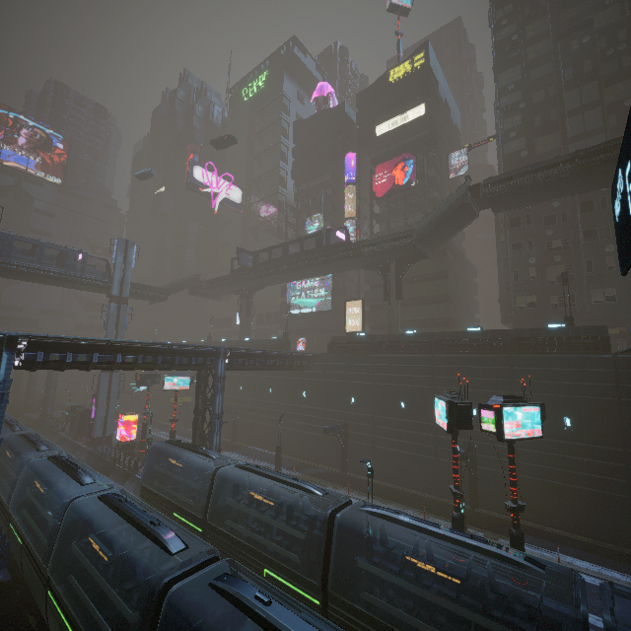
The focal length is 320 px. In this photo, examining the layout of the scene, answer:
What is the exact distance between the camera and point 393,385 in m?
30.4

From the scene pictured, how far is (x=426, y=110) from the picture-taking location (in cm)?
4353

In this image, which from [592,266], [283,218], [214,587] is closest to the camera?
[214,587]

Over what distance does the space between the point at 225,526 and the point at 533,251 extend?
3705 centimetres

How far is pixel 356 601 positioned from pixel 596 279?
3322 centimetres

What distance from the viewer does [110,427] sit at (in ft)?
133

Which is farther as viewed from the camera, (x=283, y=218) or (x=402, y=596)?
(x=283, y=218)

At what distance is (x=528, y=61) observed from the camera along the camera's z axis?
3688 centimetres

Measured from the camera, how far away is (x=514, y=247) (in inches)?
1355

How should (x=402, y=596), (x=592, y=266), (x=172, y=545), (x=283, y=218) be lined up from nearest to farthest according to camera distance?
(x=172, y=545), (x=402, y=596), (x=592, y=266), (x=283, y=218)

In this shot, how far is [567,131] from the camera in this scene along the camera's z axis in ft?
106

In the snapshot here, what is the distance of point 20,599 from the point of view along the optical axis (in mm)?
14289

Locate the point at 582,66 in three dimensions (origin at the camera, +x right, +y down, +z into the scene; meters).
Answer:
(27.58, -25.74, 32.62)

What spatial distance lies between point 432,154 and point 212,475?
46438 mm

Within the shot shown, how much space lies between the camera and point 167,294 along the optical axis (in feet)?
159

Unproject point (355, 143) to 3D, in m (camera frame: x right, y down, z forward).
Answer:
(7.11, -30.62, 56.16)

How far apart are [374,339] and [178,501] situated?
21.9m

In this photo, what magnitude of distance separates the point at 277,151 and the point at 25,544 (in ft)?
243

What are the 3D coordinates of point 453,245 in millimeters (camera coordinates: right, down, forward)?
(18241, -9219, 41844)

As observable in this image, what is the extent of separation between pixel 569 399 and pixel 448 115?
47749mm

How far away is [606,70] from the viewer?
3266cm

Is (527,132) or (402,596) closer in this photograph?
(402,596)

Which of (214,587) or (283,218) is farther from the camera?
(283,218)
